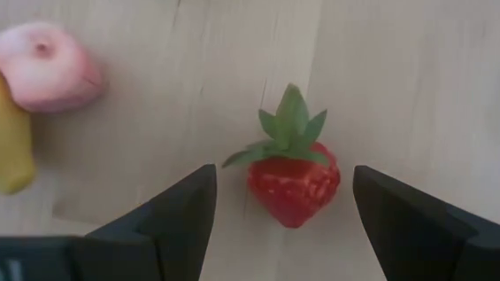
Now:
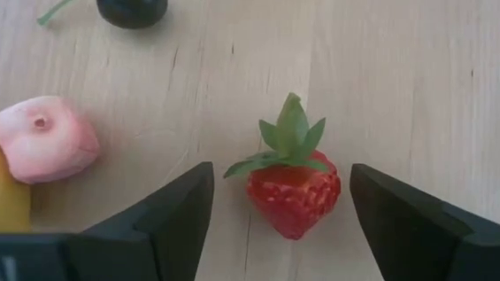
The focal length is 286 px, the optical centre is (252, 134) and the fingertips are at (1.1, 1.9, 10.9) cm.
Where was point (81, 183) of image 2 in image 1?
[84, 118]
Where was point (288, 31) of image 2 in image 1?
out of view
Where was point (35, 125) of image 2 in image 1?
[37, 50]
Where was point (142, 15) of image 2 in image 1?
out of view
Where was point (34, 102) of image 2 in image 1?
[35, 27]
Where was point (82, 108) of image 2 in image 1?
[84, 43]
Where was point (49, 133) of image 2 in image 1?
[51, 59]
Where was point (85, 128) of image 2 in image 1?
[89, 59]
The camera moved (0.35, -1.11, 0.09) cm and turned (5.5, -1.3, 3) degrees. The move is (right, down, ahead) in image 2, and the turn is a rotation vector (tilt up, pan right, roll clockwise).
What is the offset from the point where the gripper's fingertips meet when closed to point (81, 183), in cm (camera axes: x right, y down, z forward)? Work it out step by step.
In image 1: (84, 118)
Lens distortion: small
Corrected for the turn = (84, 118) rotated by (-5.5, 1.3, -3) degrees = (93, 154)
Shift in y = 154 − 183 = -29 px
Pixels from centre = 154 − 134 = 20 px
Depth = (focal length × move down − pixels from centre × move ahead) ÷ shift = (286 × (-1.11) − 20 × 0.09) ÷ (-29) = (-317.46 − 1.8) ÷ (-29) = -319.26 ÷ (-29) = 11.0 cm
Right of the camera = (x − centre x) × depth ÷ focal length = (81 − 252) × 11.0 ÷ 286 = -6.6 cm
Down from the camera = (y − centre y) × depth ÷ focal length = (183 − 134) × 11.0 ÷ 286 = 1.9 cm
From the fingertips = (right, down, depth) − fingertips = (-6.6, 1.9, 11.0) − (1.1, 1.9, 10.9) = (-7.7, 0.0, 0.1) cm
Would the fingertips close on that exact spot? no
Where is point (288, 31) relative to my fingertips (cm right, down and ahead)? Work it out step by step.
In image 1: out of view, so can't triangulate
Depth ≈ 11.9 cm
Right of the camera = (x − centre x) × depth ÷ focal length = (288 − 252) × 11.9 ÷ 286 = 1.5 cm
Down from the camera = (y − centre y) × depth ÷ focal length = (31 − 134) × 11.9 ÷ 286 = -4.3 cm
From the fingertips = (right, down, depth) − fingertips = (1.5, -4.3, 11.9) − (1.1, 1.9, 10.9) = (0.4, -6.2, 1.0) cm
Would the fingertips close on that exact spot? no
